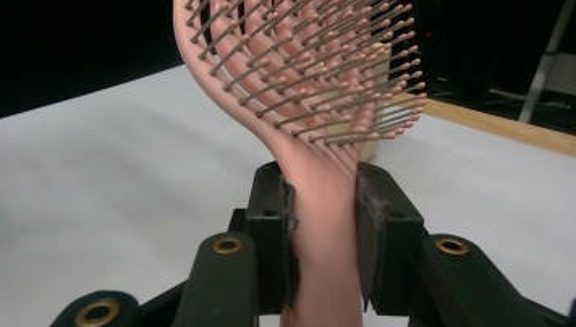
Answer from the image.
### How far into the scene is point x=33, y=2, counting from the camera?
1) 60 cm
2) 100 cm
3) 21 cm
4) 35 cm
1

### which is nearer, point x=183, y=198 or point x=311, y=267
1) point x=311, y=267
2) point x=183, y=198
1

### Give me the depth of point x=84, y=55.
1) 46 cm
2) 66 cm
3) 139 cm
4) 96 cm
2

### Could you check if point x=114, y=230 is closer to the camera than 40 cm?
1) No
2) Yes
2

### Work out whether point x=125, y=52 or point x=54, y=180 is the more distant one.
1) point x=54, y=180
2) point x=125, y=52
2

